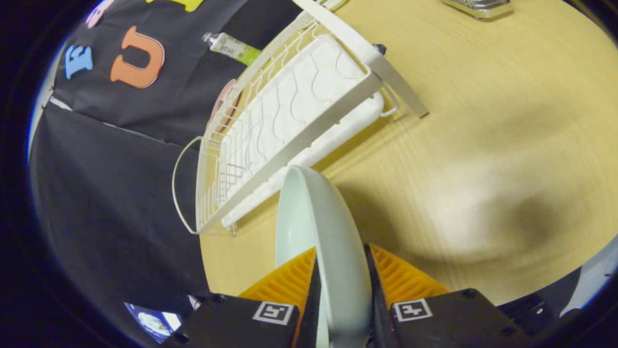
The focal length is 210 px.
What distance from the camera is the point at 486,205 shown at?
0.343 ft

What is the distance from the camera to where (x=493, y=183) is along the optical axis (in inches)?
4.09

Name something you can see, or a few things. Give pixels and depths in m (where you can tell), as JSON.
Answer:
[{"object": "tube", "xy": [232, 47], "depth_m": 0.418}, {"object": "desk", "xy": [506, 140], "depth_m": 0.101}, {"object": "black cloth wall", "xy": [107, 199]}]

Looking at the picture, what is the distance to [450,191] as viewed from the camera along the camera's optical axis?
0.422ft

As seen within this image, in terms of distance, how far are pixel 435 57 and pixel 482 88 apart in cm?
7.6

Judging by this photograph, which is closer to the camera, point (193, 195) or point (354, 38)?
point (354, 38)

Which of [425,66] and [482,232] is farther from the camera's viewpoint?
[425,66]

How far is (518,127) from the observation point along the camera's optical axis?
0.303ft

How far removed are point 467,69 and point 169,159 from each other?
3.589 feet

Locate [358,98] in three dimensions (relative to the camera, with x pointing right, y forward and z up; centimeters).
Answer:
(3.1, 12.6, 5.7)

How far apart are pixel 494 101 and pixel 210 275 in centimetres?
73.9

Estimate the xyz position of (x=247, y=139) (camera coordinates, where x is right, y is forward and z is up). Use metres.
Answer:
(-0.123, 0.399, 0.077)

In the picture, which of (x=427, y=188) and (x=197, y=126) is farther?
(x=197, y=126)

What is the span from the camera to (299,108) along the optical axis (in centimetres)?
29.7

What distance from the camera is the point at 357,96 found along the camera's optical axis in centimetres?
12.5

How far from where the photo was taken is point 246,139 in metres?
0.404

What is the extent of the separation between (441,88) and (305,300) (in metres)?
0.213

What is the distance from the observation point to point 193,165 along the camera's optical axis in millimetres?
929
